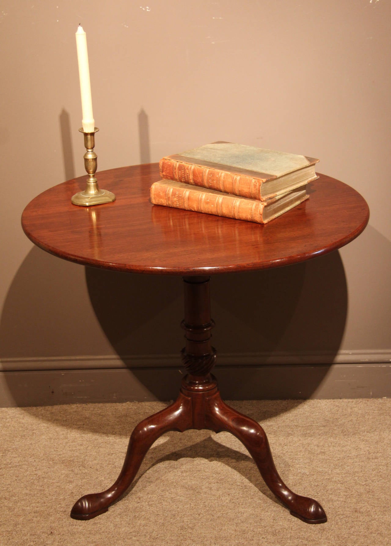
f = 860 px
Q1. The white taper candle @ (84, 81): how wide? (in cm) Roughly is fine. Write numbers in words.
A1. Two centimetres.

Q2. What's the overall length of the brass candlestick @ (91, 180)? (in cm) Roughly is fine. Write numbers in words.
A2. Sixteen centimetres.

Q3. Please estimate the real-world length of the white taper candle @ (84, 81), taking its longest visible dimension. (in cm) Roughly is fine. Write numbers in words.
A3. Twenty-three centimetres.

